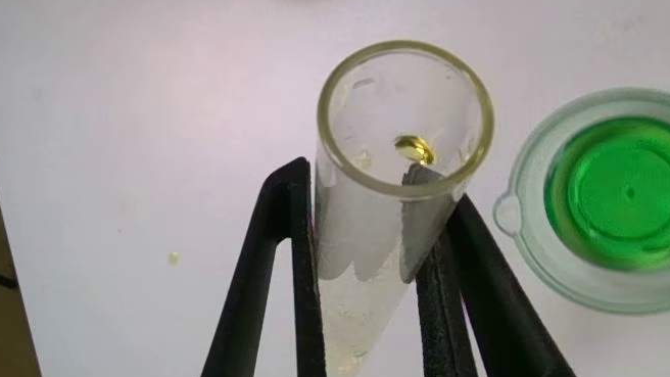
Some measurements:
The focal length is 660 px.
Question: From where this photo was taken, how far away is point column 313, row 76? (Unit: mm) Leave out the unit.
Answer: 359

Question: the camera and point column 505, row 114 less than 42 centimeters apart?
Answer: Yes

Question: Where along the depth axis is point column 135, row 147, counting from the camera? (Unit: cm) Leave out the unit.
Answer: 41.8

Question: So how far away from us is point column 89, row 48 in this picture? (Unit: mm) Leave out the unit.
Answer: 425

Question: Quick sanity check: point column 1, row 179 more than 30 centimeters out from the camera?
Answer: Yes

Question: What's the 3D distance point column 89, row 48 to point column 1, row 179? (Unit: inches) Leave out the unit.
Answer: 5.2

